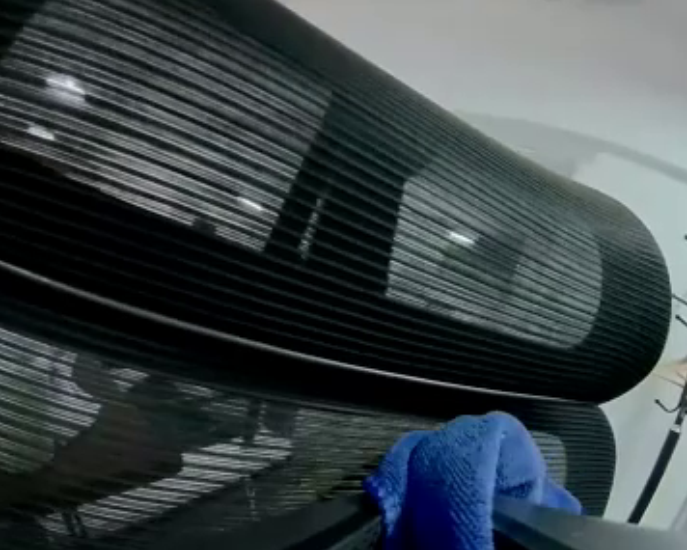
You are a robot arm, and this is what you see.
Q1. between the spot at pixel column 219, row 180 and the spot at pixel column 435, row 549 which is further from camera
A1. The spot at pixel column 219, row 180.

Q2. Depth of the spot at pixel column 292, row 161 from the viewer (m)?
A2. 0.111 m.

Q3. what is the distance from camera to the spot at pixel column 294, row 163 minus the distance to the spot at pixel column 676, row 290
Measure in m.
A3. -0.640 m.

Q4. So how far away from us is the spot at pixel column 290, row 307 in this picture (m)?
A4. 0.103 m.

